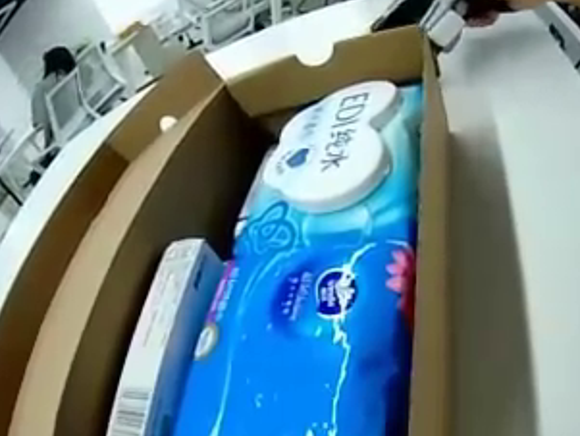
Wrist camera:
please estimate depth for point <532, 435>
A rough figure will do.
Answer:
13cm
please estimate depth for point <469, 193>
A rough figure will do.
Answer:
24cm
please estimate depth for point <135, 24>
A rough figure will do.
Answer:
340cm
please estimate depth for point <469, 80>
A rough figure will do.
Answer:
33cm
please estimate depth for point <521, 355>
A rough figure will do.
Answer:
16cm
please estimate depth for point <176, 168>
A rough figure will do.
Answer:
25cm
